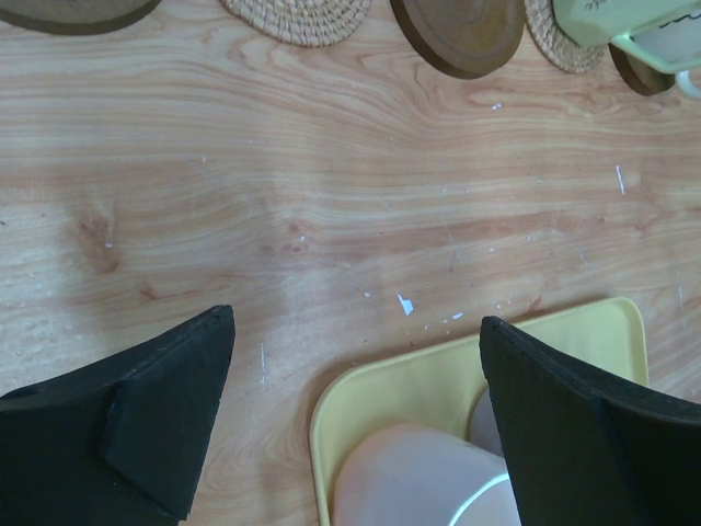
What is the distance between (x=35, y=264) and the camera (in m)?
0.176

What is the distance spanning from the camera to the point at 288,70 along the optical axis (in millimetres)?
230

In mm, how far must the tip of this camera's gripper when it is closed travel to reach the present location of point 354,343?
100

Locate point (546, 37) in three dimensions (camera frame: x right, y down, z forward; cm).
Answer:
(14.5, -17.5, 32.4)

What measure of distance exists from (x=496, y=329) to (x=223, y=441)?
0.151 metres

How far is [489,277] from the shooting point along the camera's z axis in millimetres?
298

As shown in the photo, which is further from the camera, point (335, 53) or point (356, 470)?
point (335, 53)

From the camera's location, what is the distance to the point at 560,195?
33.6cm

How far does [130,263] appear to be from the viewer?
193 mm

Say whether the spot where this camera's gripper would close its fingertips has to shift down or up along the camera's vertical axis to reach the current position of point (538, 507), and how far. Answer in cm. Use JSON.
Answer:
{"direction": "down", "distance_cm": 3.8}

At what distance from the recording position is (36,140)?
17.7 centimetres

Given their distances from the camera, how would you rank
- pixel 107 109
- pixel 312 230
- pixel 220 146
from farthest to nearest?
pixel 312 230, pixel 220 146, pixel 107 109

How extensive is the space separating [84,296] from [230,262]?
2.53 inches

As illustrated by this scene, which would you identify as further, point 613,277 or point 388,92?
point 613,277

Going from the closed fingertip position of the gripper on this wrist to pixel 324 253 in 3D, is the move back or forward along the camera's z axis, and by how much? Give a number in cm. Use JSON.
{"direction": "forward", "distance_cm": 8.9}

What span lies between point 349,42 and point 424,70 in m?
0.054

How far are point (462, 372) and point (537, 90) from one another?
0.220 meters

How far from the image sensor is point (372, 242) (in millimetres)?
254

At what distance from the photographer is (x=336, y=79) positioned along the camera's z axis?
244mm

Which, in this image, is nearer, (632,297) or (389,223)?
(389,223)

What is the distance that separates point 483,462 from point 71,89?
0.243 metres

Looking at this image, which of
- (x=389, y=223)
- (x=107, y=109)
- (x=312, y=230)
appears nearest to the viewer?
(x=107, y=109)

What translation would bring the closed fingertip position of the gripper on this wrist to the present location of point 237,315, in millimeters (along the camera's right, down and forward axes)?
(-60, 6, 66)

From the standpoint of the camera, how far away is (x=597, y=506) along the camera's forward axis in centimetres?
7.6

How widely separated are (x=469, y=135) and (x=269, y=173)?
5.73 inches

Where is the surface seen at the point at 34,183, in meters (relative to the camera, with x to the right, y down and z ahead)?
(-0.134, -0.035, 0.176)

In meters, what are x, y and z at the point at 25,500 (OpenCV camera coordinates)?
(-0.048, 0.034, 0.061)
